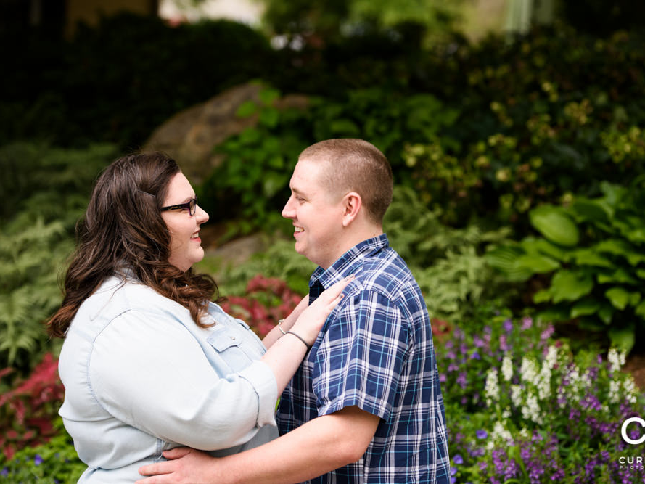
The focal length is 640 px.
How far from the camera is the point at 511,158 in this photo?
5.87 meters

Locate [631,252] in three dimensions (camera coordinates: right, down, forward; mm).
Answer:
(2132, 75, 4379)

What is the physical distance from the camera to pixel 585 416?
10.9 ft

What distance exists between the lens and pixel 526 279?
5229 mm

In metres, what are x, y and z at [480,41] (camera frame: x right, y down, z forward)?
(2.19, -2.77, 8.78)

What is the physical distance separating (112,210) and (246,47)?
9579 millimetres

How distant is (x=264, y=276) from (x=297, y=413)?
128 inches

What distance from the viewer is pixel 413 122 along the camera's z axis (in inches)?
256

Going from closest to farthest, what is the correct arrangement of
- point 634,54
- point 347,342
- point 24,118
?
point 347,342 → point 634,54 → point 24,118

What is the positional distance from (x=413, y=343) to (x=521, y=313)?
3.20 metres

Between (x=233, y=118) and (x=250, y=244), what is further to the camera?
(x=233, y=118)

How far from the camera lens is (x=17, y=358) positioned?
485 cm

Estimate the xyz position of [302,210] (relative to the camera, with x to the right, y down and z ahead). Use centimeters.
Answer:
(-7, -11, 213)

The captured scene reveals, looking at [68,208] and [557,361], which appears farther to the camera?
[68,208]

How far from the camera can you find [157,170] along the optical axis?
213 centimetres

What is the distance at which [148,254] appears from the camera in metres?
2.10

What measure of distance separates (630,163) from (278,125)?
3526mm

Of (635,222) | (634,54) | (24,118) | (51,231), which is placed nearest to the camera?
(635,222)

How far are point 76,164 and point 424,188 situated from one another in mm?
4313

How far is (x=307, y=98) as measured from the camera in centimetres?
772

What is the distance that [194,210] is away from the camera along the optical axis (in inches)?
87.7

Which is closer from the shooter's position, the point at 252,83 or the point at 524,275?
the point at 524,275

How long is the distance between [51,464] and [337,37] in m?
8.88
